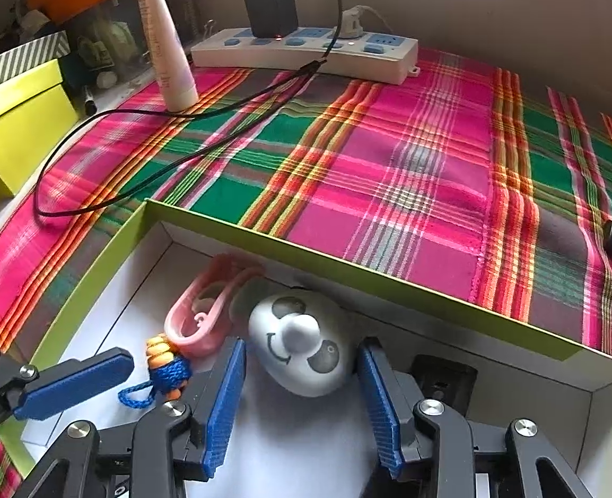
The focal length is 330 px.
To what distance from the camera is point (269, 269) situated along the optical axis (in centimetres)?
14.2

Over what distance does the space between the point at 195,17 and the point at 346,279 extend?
1.722 feet

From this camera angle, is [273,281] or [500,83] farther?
[500,83]

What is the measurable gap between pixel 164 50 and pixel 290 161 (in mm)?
160

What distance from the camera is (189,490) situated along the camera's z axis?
10.0 centimetres

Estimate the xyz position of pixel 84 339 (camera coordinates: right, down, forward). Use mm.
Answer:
(-109, 44, 130)

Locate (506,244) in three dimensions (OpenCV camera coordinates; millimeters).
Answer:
(107, -3, 151)

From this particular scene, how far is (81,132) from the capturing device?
0.963 feet

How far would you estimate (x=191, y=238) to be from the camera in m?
0.160

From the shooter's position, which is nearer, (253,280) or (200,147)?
(253,280)

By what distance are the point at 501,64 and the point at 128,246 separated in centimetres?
43.6

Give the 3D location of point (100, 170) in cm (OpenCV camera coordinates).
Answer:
(-17.5, -7.0, 23.5)

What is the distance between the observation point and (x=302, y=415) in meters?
0.116

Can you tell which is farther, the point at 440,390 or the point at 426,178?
the point at 426,178

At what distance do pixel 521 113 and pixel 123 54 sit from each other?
48.7cm

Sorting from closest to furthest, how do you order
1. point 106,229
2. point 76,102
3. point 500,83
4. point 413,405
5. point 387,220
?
point 413,405 < point 387,220 < point 106,229 < point 500,83 < point 76,102

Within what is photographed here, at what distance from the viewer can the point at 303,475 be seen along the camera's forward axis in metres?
0.102

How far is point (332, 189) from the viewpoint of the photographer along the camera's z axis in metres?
0.184

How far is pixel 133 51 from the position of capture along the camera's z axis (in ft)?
1.165

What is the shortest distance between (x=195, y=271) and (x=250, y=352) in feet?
0.177

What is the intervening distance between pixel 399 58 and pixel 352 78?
0.048 metres

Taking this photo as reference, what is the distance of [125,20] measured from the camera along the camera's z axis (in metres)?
0.315

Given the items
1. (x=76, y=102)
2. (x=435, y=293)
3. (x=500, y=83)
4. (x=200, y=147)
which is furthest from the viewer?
(x=76, y=102)
